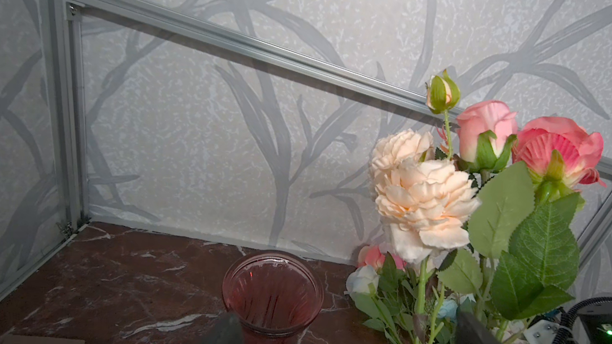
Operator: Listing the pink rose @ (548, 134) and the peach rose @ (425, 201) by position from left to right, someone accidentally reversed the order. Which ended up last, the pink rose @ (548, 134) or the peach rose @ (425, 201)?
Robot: the peach rose
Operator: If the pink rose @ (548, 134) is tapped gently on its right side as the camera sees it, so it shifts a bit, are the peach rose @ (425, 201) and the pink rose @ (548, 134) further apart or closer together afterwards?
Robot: closer together
